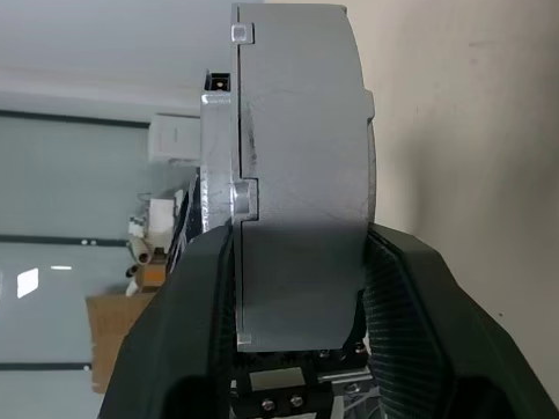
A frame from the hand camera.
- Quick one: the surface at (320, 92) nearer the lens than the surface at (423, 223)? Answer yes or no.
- yes
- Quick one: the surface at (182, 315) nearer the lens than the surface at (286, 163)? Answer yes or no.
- yes
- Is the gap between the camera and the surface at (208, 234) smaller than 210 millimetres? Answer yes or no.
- yes
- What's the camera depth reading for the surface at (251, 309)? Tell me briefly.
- The z-distance from the camera to the surface at (251, 309) is 97 millimetres.
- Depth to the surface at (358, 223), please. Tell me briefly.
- The surface at (358, 223) lies at roughly 91 millimetres from the camera.
